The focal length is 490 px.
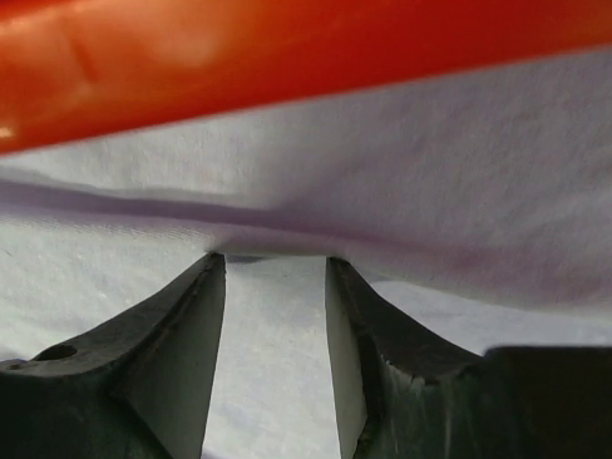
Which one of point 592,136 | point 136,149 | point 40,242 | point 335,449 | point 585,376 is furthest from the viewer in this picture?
point 335,449

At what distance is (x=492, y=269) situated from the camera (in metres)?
0.144

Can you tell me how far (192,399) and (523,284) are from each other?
3.88 inches

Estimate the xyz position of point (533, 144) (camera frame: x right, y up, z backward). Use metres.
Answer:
(0.055, 0.021, -0.120)

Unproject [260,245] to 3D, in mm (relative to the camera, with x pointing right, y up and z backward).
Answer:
(-14, -5, -151)

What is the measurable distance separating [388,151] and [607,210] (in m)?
0.058

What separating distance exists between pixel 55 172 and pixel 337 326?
0.319 feet

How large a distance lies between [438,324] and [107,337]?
4.28 inches

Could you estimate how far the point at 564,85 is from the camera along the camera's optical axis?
111 mm

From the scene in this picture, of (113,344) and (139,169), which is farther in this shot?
(139,169)

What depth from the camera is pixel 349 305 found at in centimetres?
10.1

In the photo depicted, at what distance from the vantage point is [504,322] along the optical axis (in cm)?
15.6

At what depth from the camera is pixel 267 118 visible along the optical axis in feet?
0.413

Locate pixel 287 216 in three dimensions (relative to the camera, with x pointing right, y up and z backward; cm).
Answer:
(-0.5, 0.4, -14.4)

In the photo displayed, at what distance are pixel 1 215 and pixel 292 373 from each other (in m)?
0.115

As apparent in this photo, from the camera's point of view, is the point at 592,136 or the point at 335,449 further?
the point at 335,449

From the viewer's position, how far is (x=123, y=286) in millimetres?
171

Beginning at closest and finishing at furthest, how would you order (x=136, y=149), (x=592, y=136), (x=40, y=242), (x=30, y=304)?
(x=592, y=136) → (x=136, y=149) → (x=40, y=242) → (x=30, y=304)

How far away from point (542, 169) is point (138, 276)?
0.420 feet

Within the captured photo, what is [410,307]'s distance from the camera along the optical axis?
0.518 ft

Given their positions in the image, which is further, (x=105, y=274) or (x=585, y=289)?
(x=105, y=274)

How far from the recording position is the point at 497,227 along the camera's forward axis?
5.34 inches

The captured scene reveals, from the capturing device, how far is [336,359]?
11.7 cm
